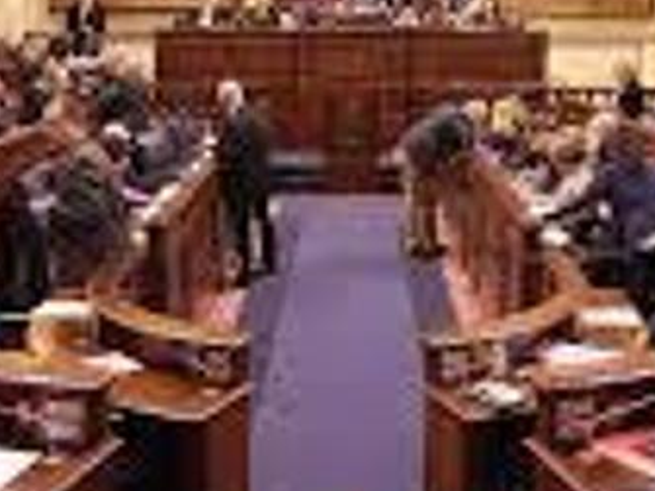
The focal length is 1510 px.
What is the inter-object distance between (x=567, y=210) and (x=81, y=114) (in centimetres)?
363

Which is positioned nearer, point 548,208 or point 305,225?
point 548,208

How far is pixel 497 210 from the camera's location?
828cm

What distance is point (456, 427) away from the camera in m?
4.63

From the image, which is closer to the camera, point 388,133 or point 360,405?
point 360,405

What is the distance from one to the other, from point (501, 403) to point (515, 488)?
10.6 inches

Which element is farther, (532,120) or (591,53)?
(591,53)

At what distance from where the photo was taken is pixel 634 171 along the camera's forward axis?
281 inches

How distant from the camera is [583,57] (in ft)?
61.4

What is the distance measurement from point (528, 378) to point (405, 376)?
3459 millimetres

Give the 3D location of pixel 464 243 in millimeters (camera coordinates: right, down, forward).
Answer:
(924, -13, 10184)

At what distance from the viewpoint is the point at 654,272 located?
7.11 metres

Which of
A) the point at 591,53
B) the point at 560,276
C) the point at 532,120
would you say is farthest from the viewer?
the point at 591,53

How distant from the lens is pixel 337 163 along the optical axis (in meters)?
14.6

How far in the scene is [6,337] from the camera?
6162mm

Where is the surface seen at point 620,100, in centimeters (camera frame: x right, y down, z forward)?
(224, -110, 1140)

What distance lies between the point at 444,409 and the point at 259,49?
1024cm

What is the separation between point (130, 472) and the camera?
478 centimetres

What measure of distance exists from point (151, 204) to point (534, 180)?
2.69 m

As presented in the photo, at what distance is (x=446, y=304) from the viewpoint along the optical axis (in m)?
9.53

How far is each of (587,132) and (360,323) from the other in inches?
76.9

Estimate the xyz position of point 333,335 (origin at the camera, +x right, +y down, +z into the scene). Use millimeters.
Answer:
(36, 505, 8586)

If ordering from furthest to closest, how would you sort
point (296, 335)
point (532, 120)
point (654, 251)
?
point (532, 120) > point (296, 335) > point (654, 251)
